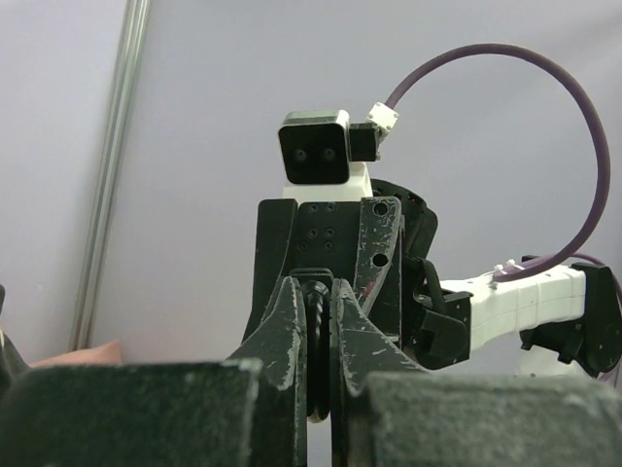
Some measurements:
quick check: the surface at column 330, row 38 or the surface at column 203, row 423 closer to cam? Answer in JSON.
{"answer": "surface at column 203, row 423"}
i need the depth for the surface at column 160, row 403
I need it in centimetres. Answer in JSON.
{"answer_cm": 3.4}
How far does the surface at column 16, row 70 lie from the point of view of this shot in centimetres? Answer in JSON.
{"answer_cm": 66.2}
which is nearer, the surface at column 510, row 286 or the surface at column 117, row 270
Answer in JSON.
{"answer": "surface at column 510, row 286"}
